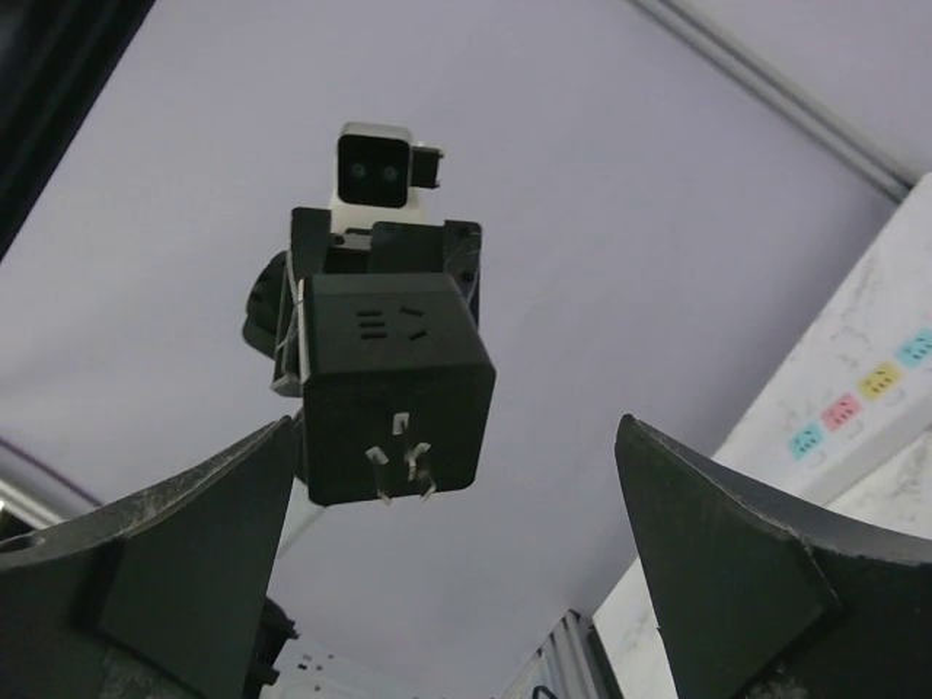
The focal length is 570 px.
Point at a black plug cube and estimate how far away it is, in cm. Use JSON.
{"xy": [396, 348], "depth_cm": 17.5}
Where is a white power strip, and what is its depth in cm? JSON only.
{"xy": [846, 404], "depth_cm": 55.0}
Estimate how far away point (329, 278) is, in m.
0.204
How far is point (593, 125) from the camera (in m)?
0.740
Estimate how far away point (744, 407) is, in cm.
78.4
